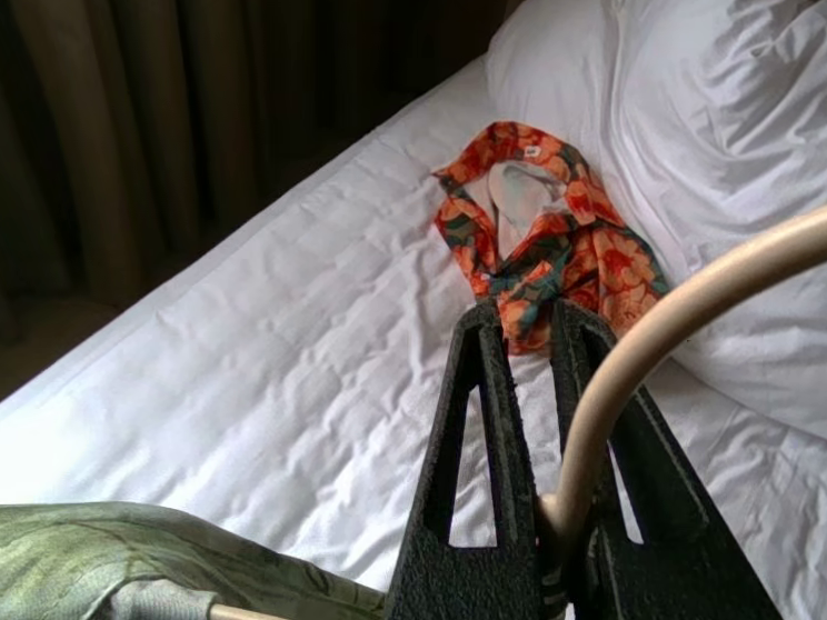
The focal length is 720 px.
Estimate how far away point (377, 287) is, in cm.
95.3
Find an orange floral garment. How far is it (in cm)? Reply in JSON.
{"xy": [579, 261], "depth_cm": 90.0}
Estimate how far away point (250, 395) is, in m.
0.822
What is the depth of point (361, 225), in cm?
101.8
